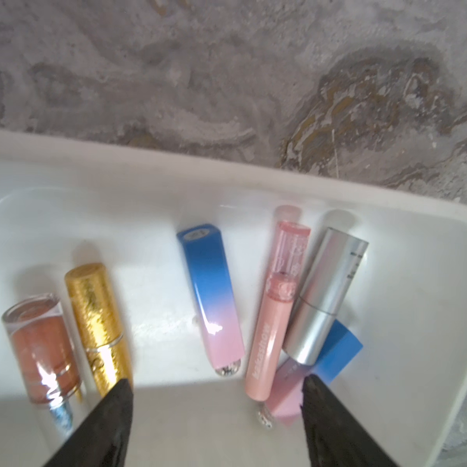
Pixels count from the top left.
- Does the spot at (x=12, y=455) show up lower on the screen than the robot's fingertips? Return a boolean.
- True.
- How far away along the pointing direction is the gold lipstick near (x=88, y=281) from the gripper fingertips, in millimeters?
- Close to 35 mm.
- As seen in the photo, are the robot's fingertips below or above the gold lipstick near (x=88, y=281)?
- In the photo, the robot's fingertips are below the gold lipstick near (x=88, y=281).
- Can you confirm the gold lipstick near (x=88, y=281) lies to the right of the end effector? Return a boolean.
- false
